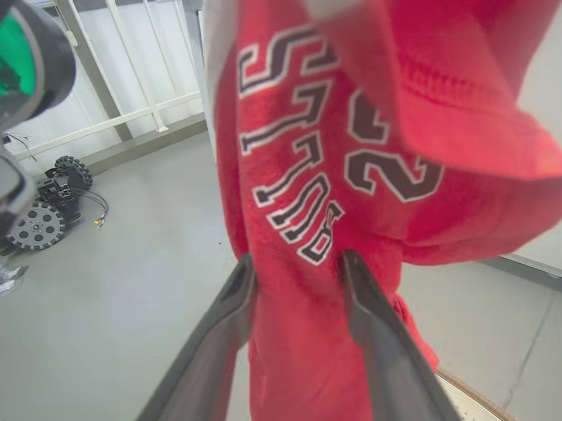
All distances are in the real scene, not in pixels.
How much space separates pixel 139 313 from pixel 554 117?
2.961 feet

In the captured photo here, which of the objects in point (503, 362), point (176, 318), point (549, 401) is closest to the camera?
point (549, 401)

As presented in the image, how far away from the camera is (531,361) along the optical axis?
432 millimetres

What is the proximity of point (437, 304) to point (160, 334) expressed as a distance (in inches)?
22.57

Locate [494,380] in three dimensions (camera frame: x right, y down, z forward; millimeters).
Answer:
(351, 278, 420)

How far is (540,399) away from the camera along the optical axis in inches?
15.16

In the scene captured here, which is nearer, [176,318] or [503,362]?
[503,362]

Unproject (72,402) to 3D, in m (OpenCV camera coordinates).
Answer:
(-0.377, 0.346, 0.495)

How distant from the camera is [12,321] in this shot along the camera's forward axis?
0.673m

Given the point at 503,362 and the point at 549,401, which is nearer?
the point at 549,401

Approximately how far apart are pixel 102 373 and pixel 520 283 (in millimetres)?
858

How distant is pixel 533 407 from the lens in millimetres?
379

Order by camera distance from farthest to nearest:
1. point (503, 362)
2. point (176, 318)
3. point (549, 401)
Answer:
point (176, 318) → point (503, 362) → point (549, 401)

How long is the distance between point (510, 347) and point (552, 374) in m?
0.068

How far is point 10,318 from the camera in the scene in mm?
680

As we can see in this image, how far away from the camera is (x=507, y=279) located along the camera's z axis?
0.566 m

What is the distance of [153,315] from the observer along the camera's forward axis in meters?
0.627

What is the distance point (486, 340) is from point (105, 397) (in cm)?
69.6

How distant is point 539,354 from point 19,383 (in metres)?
0.969

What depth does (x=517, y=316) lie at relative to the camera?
1.635 feet

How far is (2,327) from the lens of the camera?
664mm

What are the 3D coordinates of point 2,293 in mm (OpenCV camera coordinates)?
(-734, 218, 753)
